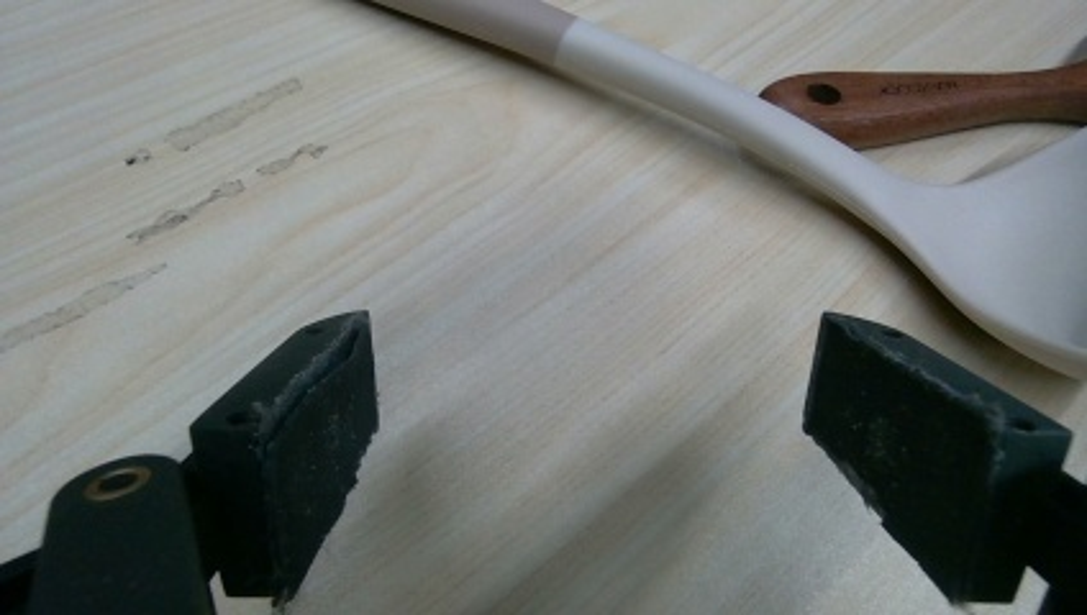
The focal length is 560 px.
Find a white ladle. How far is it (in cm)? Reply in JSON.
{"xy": [990, 231], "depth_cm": 14.7}
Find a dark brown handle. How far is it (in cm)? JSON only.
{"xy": [878, 108], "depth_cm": 15.4}
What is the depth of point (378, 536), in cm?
10.9
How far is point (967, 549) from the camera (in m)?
0.067
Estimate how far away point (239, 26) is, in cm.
17.1
